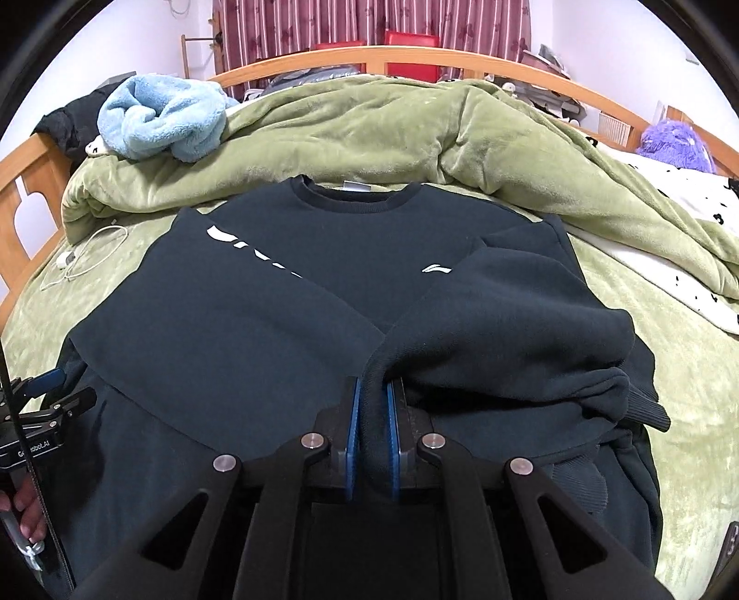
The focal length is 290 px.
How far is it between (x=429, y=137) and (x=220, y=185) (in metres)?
0.330

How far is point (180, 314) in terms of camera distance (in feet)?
0.712

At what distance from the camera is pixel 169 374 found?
179mm

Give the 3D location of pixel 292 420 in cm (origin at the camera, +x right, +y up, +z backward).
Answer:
(-5.2, -6.6, -16.3)

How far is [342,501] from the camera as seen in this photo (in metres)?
0.067

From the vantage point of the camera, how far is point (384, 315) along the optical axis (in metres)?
0.218

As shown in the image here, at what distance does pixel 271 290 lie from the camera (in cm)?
23.0

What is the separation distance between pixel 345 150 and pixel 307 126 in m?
0.115

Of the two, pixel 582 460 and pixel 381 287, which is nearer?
pixel 582 460

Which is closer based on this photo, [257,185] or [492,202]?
[492,202]

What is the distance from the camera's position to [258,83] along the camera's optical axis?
1.341 metres

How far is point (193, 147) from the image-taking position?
352mm

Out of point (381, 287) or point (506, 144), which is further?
point (506, 144)

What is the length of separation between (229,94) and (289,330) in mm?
2400

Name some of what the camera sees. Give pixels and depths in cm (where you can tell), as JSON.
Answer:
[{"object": "purple plush toy", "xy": [675, 143]}, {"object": "green blanket", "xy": [416, 139], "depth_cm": 35.4}, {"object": "dark navy sweatshirt", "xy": [277, 323], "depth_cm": 21.1}]

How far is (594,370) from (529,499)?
0.402 feet

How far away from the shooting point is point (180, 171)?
384mm

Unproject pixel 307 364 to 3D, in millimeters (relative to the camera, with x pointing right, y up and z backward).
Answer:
(-47, -35, -190)
